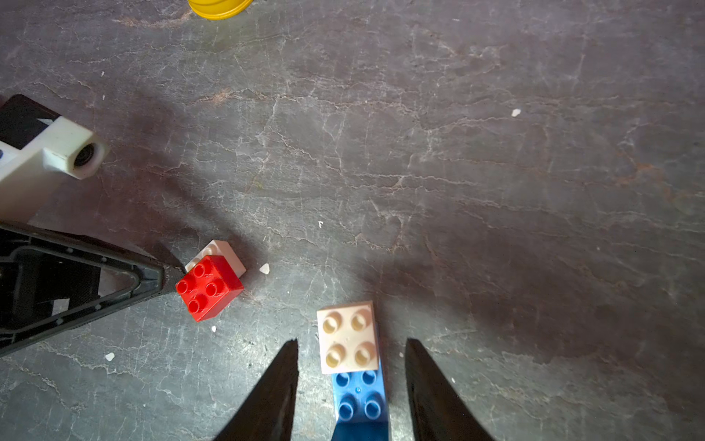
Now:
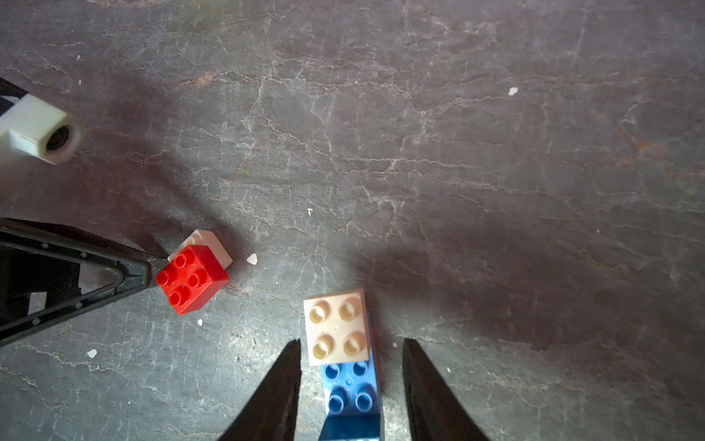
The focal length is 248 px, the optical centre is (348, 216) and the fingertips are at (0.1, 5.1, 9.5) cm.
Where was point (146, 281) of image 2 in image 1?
[160, 285]
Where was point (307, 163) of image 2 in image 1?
[319, 177]
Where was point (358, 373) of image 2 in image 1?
[367, 381]
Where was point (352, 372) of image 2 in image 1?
[362, 381]
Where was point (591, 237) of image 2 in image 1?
[592, 254]
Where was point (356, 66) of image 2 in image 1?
[366, 86]
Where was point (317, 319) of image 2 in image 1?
[330, 330]
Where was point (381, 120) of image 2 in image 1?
[390, 138]
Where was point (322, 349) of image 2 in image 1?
[334, 358]
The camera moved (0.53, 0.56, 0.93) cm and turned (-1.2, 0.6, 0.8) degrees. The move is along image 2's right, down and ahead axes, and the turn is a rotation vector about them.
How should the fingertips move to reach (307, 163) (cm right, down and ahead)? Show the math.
Same point in image 1: (319, 177)
Lens distortion: small
Corrected for the turn = (319, 177) rotated by (1.2, -0.6, -0.8) degrees = (316, 172)
Parallax in x = 316 − 307 = 9 px, too small to triangulate
Depth by eye ≈ 20.9 cm
Right of the camera ≈ -3.4 cm
Down from the camera ≈ -4.1 cm
Offset = (right, down, depth) − fingertips = (-3.4, -4.1, 20.9) − (0.1, 5.1, 9.5) = (-3.5, -9.2, 11.4) cm
If I closed now, would that point be between the fingertips? no
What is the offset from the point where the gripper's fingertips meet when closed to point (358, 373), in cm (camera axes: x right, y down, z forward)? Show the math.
Same point in image 1: (367, 381)
Lens distortion: small
Corrected for the turn = (367, 381) rotated by (1.2, -0.6, -0.8) degrees = (366, 373)
Parallax in x = 366 − 358 = 8 px, too small to triangulate
Depth by eye ≈ 14.0 cm
Right of the camera ≈ 0.6 cm
Down from the camera ≈ 8.3 cm
Offset = (right, down, depth) − fingertips = (0.6, 8.3, 14.0) − (0.1, 5.1, 9.5) = (0.5, 3.2, 4.5) cm
If I closed now, would that point be between the fingertips? no
